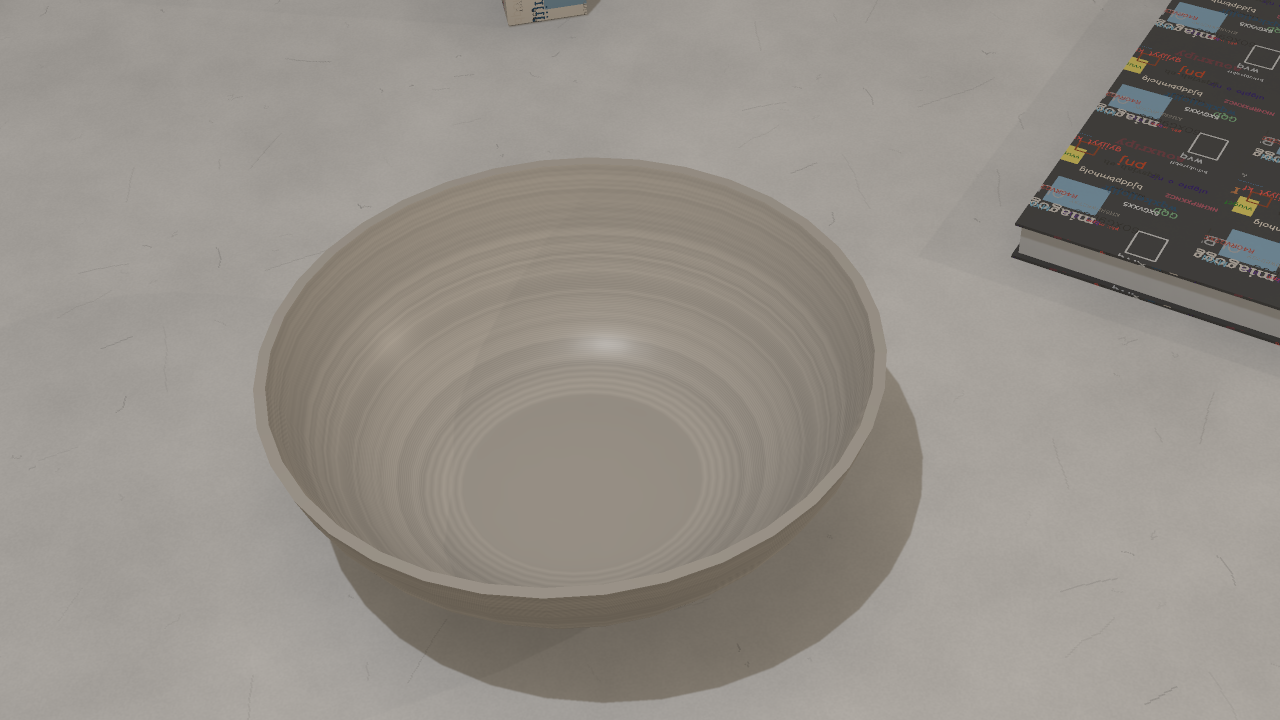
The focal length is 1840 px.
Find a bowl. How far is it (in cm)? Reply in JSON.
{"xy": [571, 389], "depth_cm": 52.5}
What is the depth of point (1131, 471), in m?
0.498
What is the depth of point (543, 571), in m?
0.477
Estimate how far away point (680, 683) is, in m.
0.455
